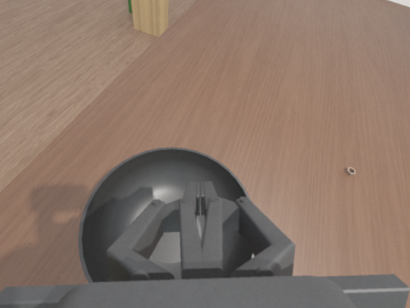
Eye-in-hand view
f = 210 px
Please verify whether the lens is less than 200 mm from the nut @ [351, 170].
No

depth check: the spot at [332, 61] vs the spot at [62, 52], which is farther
The spot at [62, 52]

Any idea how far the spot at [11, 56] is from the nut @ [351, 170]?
Approximately 1815 mm

